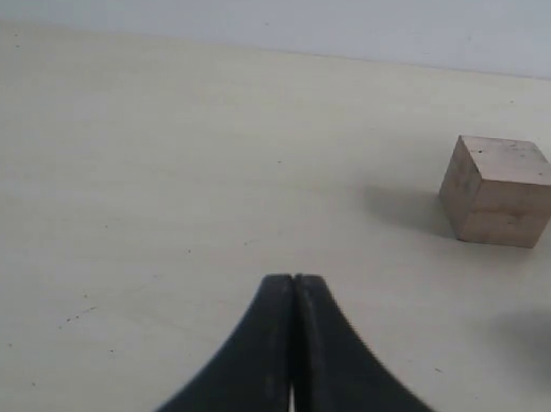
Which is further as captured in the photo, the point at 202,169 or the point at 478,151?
the point at 202,169

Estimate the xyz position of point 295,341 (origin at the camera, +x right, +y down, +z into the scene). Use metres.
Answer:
(0.004, 0.025, 0.098)

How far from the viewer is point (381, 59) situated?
25.86 inches

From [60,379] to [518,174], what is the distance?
0.312m

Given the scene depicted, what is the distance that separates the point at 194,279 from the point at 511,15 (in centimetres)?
50.8

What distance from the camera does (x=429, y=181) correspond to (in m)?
0.449

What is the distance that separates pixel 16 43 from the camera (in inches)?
24.39

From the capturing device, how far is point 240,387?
0.075 meters

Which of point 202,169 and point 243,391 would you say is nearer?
point 243,391

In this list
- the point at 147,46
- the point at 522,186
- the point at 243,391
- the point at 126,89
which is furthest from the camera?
the point at 147,46

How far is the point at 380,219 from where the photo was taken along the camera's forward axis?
0.405m

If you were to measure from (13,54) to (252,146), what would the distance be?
31.8cm

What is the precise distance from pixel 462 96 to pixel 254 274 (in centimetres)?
37.8

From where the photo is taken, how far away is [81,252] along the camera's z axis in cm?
36.3

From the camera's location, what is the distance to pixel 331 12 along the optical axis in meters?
0.623

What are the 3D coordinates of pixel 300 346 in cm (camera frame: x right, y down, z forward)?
(0.4, 2.5, 9.5)

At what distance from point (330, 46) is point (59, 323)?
1.547ft

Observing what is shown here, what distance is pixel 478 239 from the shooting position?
1.270 ft

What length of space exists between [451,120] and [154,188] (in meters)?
0.319

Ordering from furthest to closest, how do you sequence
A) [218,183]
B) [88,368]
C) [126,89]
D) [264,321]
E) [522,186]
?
[126,89] → [218,183] → [522,186] → [88,368] → [264,321]

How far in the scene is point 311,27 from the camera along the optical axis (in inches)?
25.08

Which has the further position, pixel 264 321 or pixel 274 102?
pixel 274 102

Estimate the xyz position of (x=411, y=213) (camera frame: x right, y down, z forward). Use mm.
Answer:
(107, 6, 411)
